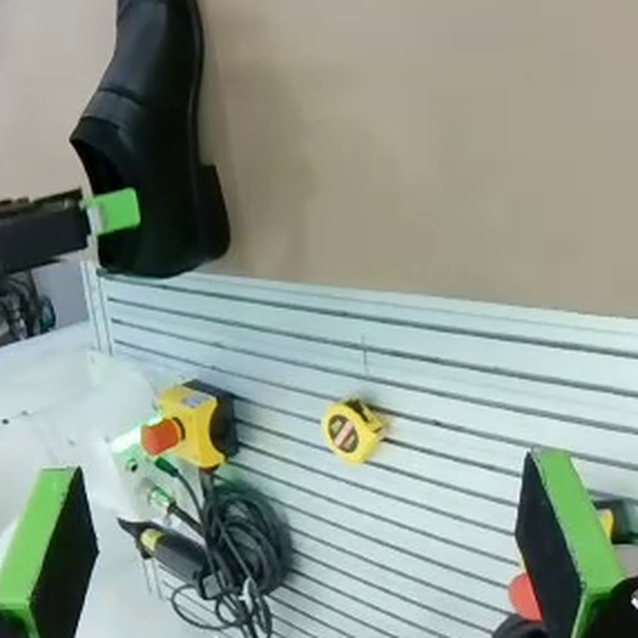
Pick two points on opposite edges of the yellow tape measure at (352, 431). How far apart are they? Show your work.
True size ≈ 6.1 cm
Endpoints: (328, 407), (372, 451)
Apparent size = √((372 − 328)² + (451 − 407)²) = 62 px
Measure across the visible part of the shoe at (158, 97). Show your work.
True size ≈ 8.6 cm
Endpoints: (87, 108), (200, 92)
Apparent size = √((200 − 87)² + (108 − 92)²) = 114 px
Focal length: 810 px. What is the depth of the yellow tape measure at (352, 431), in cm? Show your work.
Distance = focal length × true size / apparent size = 810 × 6.1 / 62 = 79.7 cm
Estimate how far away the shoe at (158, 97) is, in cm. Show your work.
Distance = focal length × true size / apparent size = 810 × 8.6 / 114 = 61.1 cm
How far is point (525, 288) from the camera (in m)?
0.448
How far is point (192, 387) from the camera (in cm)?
95.8
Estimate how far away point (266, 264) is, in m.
0.606
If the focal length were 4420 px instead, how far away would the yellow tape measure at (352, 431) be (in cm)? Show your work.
Distance = focal length × true size / apparent size = 4420 × 6.1 / 62 = 434.9 cm
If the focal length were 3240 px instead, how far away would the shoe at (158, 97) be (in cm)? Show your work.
Distance = focal length × true size / apparent size = 3240 × 8.6 / 114 = 244.4 cm
